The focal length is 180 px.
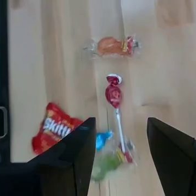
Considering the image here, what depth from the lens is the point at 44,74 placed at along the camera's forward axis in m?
0.264

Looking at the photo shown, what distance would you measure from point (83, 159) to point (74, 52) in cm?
20.5

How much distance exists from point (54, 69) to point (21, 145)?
12.0cm

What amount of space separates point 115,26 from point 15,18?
0.558 ft

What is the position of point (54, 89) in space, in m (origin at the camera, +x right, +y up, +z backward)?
(-0.062, 0.012, -0.256)

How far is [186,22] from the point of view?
0.683 ft

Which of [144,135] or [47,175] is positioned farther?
[144,135]

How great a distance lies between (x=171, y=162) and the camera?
76mm

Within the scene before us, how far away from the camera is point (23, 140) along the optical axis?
263 millimetres

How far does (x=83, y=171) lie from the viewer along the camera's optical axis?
0.230ft

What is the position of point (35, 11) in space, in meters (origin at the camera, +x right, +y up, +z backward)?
(-0.099, 0.137, -0.283)

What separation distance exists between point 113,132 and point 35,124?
0.116m

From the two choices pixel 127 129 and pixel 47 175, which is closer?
pixel 47 175

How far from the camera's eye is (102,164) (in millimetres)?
220

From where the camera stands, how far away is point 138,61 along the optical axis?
0.222 metres

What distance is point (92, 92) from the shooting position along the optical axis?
23.7 centimetres

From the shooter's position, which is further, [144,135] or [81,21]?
[81,21]
